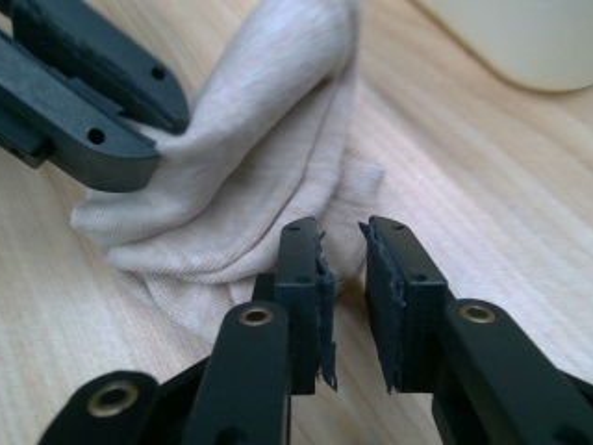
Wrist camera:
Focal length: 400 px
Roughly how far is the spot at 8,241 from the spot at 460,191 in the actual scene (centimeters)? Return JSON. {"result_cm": 14.4}
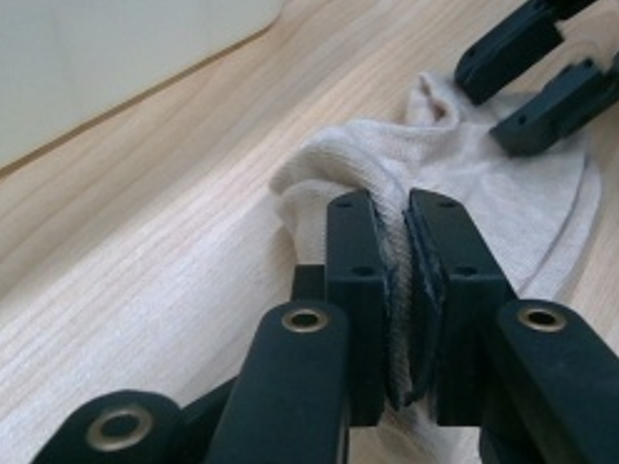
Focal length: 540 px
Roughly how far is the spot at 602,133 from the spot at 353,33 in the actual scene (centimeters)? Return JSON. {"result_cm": 11.8}
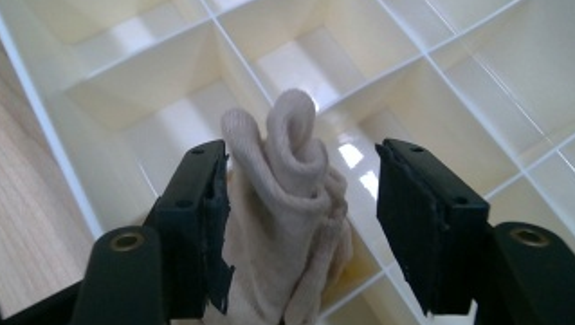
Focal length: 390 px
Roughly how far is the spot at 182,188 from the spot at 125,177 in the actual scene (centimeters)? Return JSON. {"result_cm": 10.4}
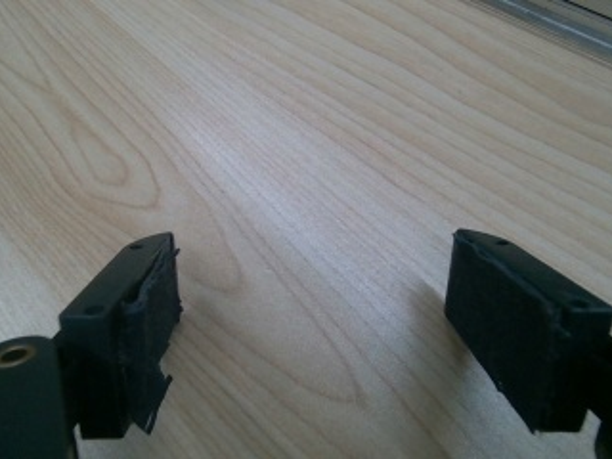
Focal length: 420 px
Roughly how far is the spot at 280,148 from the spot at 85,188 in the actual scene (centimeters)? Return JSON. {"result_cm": 6.1}
